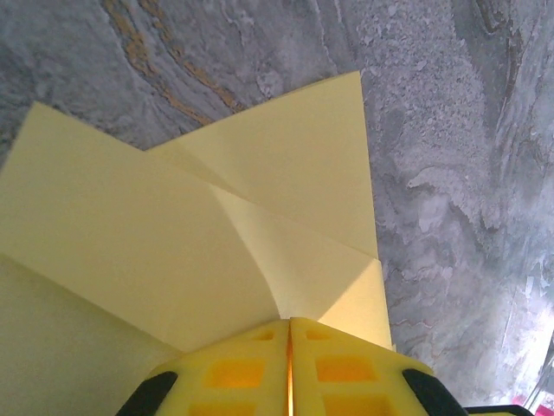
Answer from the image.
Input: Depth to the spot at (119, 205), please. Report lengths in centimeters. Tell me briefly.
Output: The spot at (119, 205) is at a depth of 5.7 cm.
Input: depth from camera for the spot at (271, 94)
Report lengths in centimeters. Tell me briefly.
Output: The spot at (271, 94) has a depth from the camera of 7.4 cm.
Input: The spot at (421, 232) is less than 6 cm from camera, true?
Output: Nope
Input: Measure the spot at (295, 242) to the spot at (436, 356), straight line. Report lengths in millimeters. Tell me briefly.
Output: Taking depth into account, the spot at (295, 242) and the spot at (436, 356) are 142 mm apart.
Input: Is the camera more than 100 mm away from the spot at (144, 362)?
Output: Nope
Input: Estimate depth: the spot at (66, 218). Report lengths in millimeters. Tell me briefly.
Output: Looking through the camera, the spot at (66, 218) is about 53 mm away.
